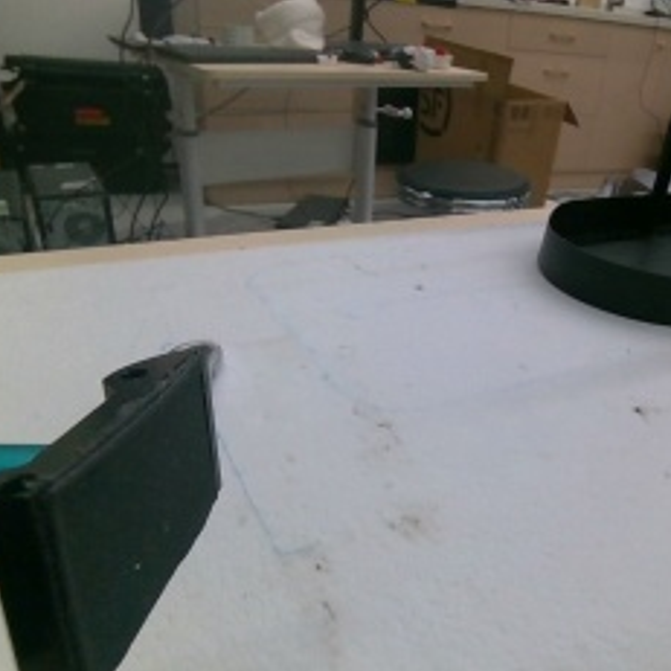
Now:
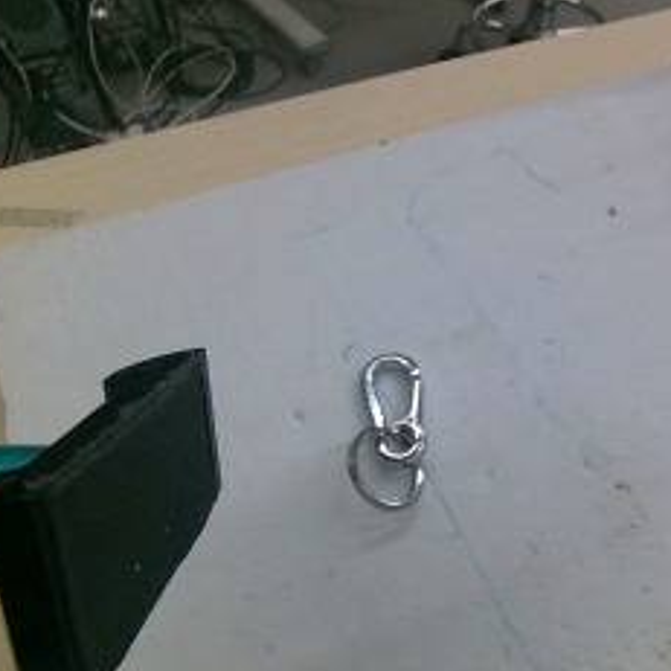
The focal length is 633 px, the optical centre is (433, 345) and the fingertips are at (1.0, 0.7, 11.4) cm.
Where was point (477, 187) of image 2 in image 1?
[311, 271]
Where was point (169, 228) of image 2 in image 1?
[41, 280]
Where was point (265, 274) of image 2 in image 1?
[112, 306]
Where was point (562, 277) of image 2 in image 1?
[366, 316]
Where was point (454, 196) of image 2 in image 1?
[290, 274]
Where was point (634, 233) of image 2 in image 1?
[435, 298]
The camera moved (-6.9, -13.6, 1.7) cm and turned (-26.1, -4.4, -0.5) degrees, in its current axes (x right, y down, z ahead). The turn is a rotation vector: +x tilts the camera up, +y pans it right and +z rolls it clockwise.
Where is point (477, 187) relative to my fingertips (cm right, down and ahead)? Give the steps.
Match in image 1: (311, 271)
Lens distortion: small
Without the rotation = (311, 271) rotated by (26.1, 4.4, 0.5) degrees = (347, -60)
Disparity in y = -60 - 187 = -247 px
Pixels from centre = -60 - 345 = -405 px
Depth = (focal length * move down - pixels from centre * move ahead) / disparity = (633 * (-13.6) - (-405) * 1.7) / (-247) = (-8608.8 - (-688.5)) / (-247) = -7920.3 / (-247) = 32.1 cm
Right of the camera = (x - centre x) * depth / focal length = (477 - 433) * 32.1 / 633 = 2.2 cm
Down from the camera = (y - centre y) * depth / focal length = (187 - 345) * 32.1 / 633 = -8.0 cm
From the fingertips = (right, down, depth) - fingertips = (2.2, -8.0, 32.1) - (1.0, 0.7, 11.4) = (1.2, -8.7, 20.7) cm
Between the fingers? no
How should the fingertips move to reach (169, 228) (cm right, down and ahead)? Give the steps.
Match in image 1: (41, 280)
Lens distortion: small
Without the rotation = (41, 280) rotated by (26.1, 4.4, 0.5) degrees = (49, -42)
Disparity in y = -42 - 228 = -270 px
Pixels from centre = -42 - 345 = -387 px
Depth = (focal length * move down - pixels from centre * move ahead) / disparity = (633 * (-13.6) - (-387) * 1.7) / (-270) = (-8608.8 - (-657.9)) / (-270) = -7950.9 / (-270) = 29.4 cm
Right of the camera = (x - centre x) * depth / focal length = (169 - 433) * 29.4 / 633 = -12.3 cm
Down from the camera = (y - centre y) * depth / focal length = (228 - 345) * 29.4 / 633 = -5.4 cm
From the fingertips = (right, down, depth) - fingertips = (-12.3, -5.4, 29.4) - (1.0, 0.7, 11.4) = (-13.3, -6.1, 18.0) cm
Between the fingers? no
